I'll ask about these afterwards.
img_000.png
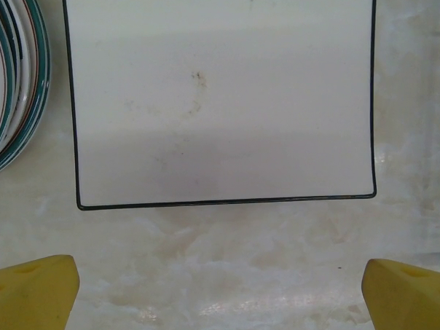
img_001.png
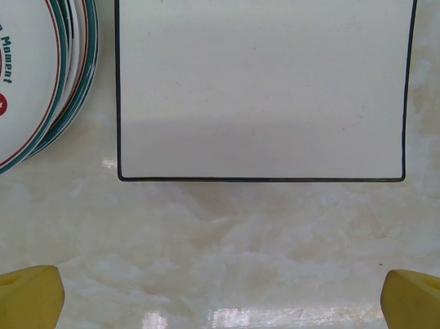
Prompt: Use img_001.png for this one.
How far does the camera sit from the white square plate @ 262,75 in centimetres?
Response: 25.1 cm

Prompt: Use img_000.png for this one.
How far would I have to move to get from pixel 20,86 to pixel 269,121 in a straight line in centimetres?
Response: 17.1 cm

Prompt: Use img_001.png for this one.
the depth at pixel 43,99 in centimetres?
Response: 21.1 cm

